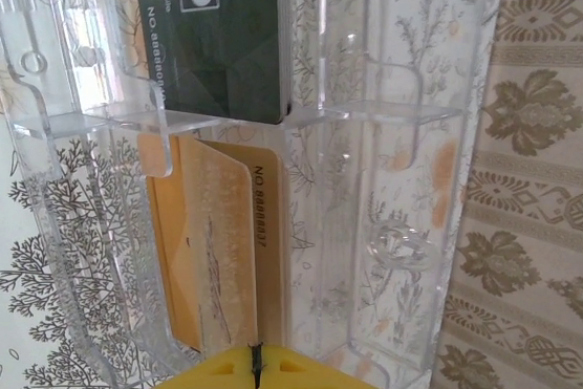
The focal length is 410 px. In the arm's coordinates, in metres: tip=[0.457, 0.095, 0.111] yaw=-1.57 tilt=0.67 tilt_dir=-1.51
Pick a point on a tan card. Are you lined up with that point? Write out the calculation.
Tan card: pixel (218, 184)
Spot straight below the gripper: (102, 231)
Error right in the image ≈ 0.017 m
Error up in the image ≈ 0.032 m
Image right, in the arm's axes = (cos(yaw), sin(yaw)) = (cos(-1.57), sin(-1.57)) = (0.001, -1.000)
Image up, in the arm's axes = (-sin(yaw), cos(yaw)) = (1.000, 0.001)
Move = error right · image right + error up · image up = 0.017 · (0.001, -1.000) + 0.032 · (1.000, 0.001) = (0.032, -0.017) m
Goal = tip + move = (0.457, 0.095) + (0.032, -0.017) = (0.489, 0.078) m
Length of the move = √(0.032² + (-0.017)²) = 0.036 m
Lined up (within 0.02 m)? 0.036 ≥ 0.02, so no
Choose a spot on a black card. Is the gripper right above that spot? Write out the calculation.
Black card: pixel (209, 13)
Spot straight below the gripper: (102, 231)
Error right in the image ≈ 0.019 m
Error up in the image ≈ 0.076 m
Image right, in the arm's axes = (cos(yaw), sin(yaw)) = (cos(-1.57), sin(-1.57)) = (0.001, -1.000)
Image up, in the arm's axes = (-sin(yaw), cos(yaw)) = (1.000, 0.001)
Move = error right · image right + error up · image up = 0.019 · (0.001, -1.000) + 0.076 · (1.000, 0.001) = (0.076, -0.019) m
Goal = tip + move = (0.457, 0.095) + (0.076, -0.019) = (0.533, 0.076) m
Length of the move = √(0.076² + (-0.019)²) = 0.078 m
Lined up (within 0.02 m)? 0.078 ≥ 0.02, so no
